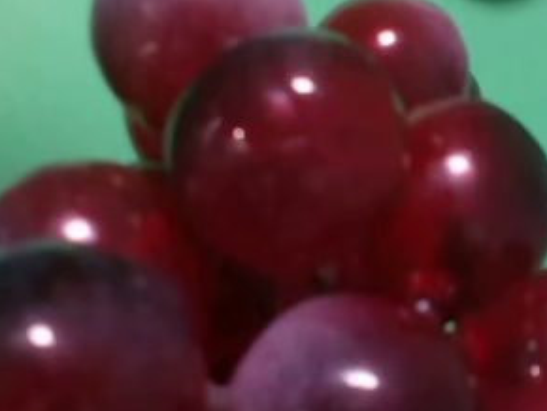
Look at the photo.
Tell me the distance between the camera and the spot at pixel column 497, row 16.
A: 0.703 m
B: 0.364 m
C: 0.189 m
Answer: B: 0.364 m
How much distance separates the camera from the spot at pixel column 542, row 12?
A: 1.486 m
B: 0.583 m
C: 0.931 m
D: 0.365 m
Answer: D: 0.365 m
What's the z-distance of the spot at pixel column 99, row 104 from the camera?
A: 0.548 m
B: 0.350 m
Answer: B: 0.350 m
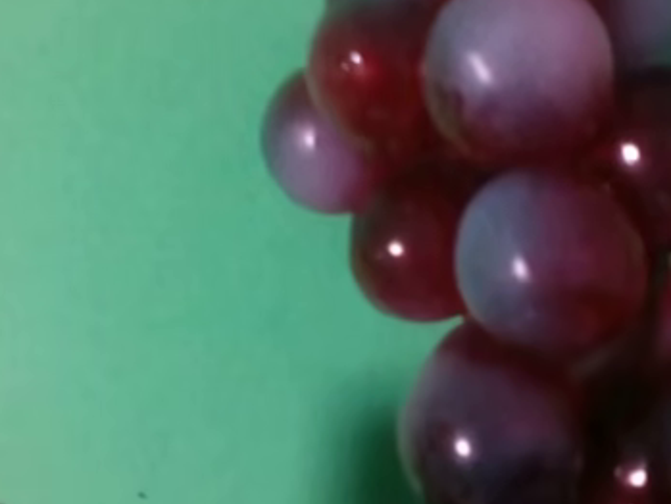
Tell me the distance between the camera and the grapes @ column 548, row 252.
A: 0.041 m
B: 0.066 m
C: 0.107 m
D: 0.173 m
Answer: C: 0.107 m
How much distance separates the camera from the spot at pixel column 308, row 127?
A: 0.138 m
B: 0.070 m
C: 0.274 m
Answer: A: 0.138 m
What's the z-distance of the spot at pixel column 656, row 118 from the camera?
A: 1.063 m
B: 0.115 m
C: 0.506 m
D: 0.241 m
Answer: B: 0.115 m
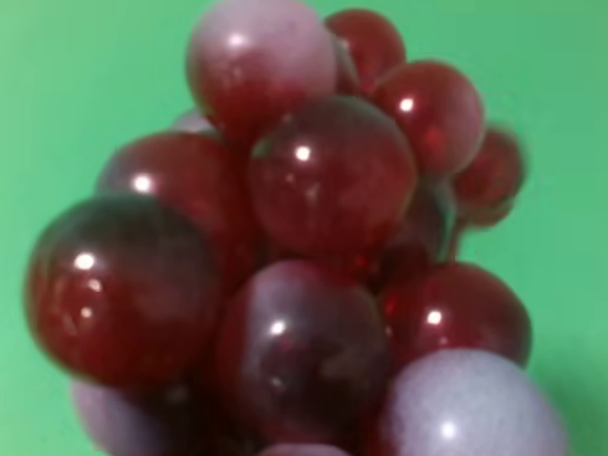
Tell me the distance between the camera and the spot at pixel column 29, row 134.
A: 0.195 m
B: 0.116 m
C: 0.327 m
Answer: C: 0.327 m
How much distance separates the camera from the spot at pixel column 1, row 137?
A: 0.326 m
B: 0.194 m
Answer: A: 0.326 m
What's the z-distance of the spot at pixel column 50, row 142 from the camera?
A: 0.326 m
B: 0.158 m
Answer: A: 0.326 m
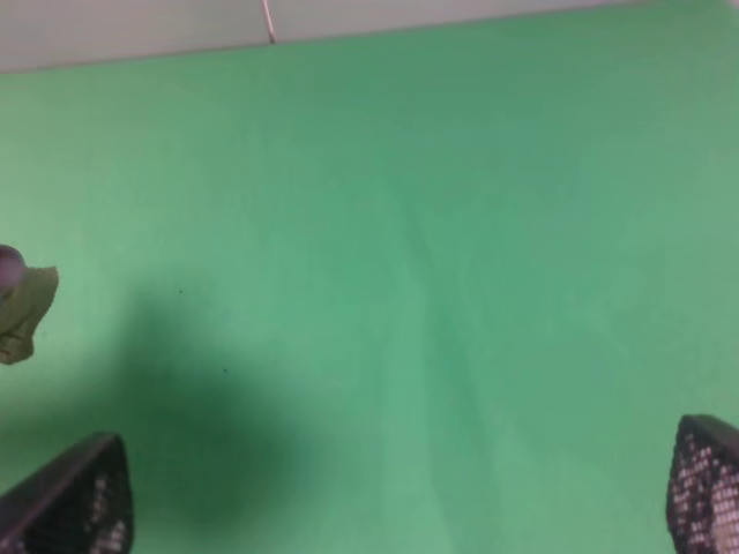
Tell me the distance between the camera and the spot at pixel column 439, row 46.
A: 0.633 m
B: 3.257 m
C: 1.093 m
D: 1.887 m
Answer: A: 0.633 m
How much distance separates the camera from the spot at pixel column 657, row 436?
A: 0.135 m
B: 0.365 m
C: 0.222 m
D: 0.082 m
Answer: B: 0.365 m
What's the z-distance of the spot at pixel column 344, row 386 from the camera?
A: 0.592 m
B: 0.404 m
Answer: B: 0.404 m
